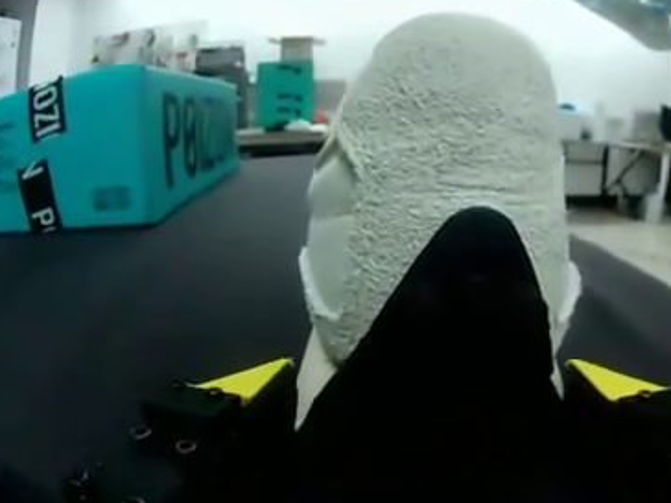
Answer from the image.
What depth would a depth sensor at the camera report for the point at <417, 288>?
The z-distance from the camera to the point at <417, 288> is 8 cm.
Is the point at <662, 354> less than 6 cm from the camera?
no
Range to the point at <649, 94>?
The camera is separated from the point at <649, 94> by 289 cm.
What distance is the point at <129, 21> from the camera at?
The depth of the point at <129, 21> is 271 cm.
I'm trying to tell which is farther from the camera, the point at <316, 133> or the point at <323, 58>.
From the camera's viewpoint, the farther of the point at <316, 133> and the point at <323, 58> is the point at <323, 58>.
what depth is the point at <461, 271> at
The depth of the point at <461, 271> is 8 cm.
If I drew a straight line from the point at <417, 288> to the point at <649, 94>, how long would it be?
A string stretched from the point at <417, 288> to the point at <649, 94> would measure 461 cm.
